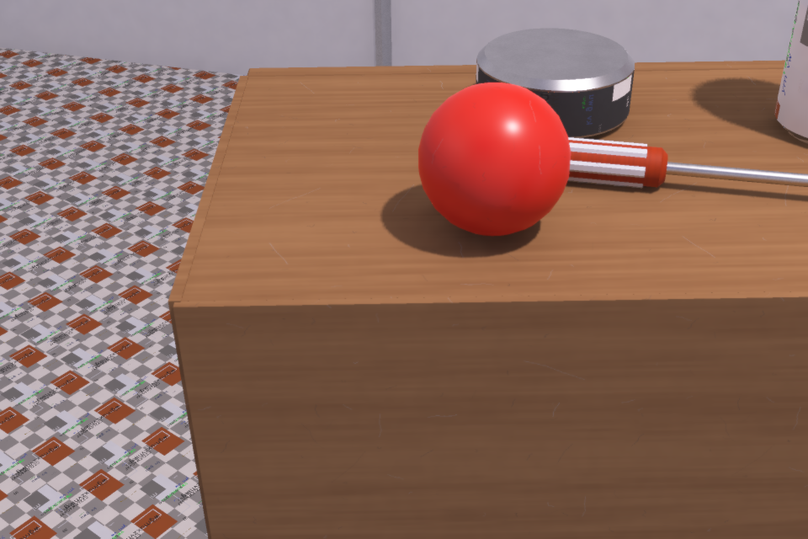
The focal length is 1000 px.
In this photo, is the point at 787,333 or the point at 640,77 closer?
the point at 787,333

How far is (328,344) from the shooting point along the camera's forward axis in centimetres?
41.6

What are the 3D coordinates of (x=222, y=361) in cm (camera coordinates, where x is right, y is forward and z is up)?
(-7.6, 42.0, -3.9)

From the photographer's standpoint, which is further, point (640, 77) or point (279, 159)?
point (640, 77)

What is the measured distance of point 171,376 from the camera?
262.1 centimetres

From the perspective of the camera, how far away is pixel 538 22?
12.569 feet

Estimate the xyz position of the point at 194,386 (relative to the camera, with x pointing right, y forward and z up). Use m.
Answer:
(-0.090, 0.427, -0.050)

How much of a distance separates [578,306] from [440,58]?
3.725m

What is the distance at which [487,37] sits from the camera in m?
3.923

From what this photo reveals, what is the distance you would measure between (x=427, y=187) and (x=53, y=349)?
2502 mm

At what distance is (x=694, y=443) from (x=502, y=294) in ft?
0.394

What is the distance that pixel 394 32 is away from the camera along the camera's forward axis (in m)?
4.029

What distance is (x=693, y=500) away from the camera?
1.540 feet

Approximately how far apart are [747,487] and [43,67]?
4.459 m

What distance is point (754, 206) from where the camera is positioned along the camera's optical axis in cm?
46.8

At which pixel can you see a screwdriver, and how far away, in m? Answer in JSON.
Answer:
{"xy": [653, 167], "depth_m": 0.472}

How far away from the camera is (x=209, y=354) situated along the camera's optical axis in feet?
1.371

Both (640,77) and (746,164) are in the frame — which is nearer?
(746,164)
